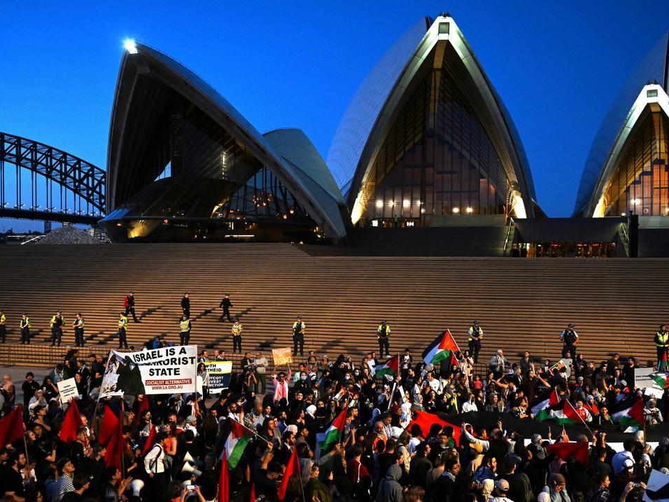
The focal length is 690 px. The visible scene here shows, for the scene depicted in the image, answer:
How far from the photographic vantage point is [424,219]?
133ft

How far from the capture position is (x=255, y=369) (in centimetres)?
1258

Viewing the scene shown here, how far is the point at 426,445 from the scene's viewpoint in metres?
6.48

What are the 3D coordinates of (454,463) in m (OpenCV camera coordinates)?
(1.02, 1.81, 5.89)

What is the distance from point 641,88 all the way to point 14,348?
3274 cm

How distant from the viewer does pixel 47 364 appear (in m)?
17.3

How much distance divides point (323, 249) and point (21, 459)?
21729mm

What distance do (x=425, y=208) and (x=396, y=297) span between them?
20.9 meters

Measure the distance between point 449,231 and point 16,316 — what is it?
731 inches

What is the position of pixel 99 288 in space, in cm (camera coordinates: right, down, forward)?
(-773, 123, 2301)

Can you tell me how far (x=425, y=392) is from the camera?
10171 millimetres

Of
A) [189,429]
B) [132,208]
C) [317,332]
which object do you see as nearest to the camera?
[189,429]

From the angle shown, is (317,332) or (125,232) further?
(125,232)

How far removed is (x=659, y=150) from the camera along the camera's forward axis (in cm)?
3887

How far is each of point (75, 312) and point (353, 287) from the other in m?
8.46

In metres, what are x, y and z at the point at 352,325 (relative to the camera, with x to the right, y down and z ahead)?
(0.49, 2.04, 19.06)

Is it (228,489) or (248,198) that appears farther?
(248,198)

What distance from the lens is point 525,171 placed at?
38.7 metres

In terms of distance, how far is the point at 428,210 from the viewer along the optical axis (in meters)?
40.7

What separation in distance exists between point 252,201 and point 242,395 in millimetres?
25866

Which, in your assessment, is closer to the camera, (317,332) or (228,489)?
(228,489)

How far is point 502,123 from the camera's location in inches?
1437

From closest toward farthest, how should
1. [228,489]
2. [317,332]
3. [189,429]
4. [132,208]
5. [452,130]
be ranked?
[228,489] → [189,429] → [317,332] → [132,208] → [452,130]
